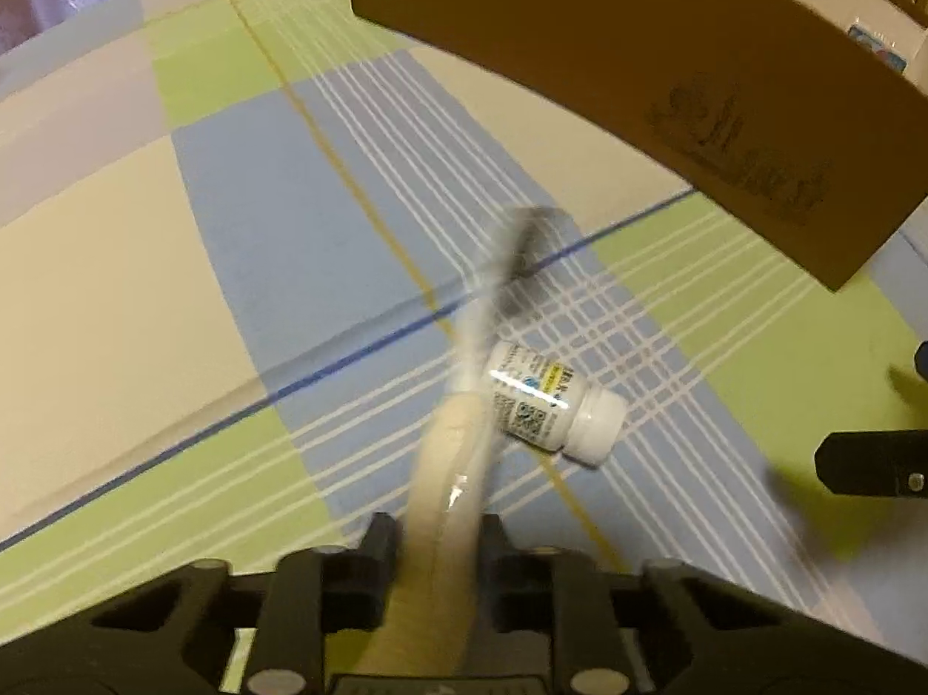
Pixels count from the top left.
Operator: Does the small white bottle at (544, 402) surpass 0.43in in width?
Robot: yes
Operator: Can you tell me whether the brown cardboard box at (622, 21) or the small white bottle at (544, 402) is closer to the camera?
Robot: the small white bottle
Operator: Next: overall length of the small white bottle at (544, 402). (Unit: inches)
Robot: approximately 1.7in
